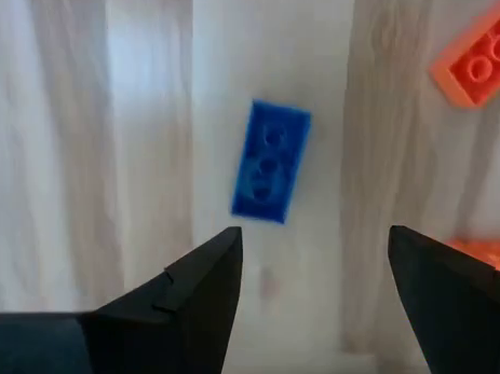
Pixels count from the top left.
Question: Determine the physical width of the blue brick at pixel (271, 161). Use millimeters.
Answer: Maybe 31mm.

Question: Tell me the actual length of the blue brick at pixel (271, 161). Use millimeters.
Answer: About 63mm.

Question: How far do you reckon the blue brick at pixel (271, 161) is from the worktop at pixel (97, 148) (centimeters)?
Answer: Around 9.8cm, point to point.

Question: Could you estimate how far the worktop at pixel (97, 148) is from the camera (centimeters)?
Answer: Maybe 19.5cm.

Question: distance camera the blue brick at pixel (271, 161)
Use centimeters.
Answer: It's roughly 19.0cm from the lens.

